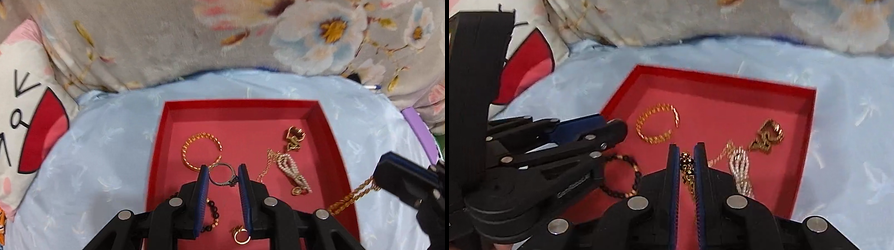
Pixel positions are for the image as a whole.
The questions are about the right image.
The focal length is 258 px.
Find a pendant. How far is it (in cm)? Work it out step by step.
Position in the image: (768, 136)
Edge pixels: (758, 151), (779, 124)
Size in pixels = √((779 - 758)² + (151 - 124)²) = 34 px
True size ≈ 3.8 cm
Distance = focal length · true size / size in pixels = 258 · 3.8 / 34 = 28.8 cm
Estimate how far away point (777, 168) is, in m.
0.252
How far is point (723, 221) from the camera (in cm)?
7.1
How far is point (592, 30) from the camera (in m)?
0.529
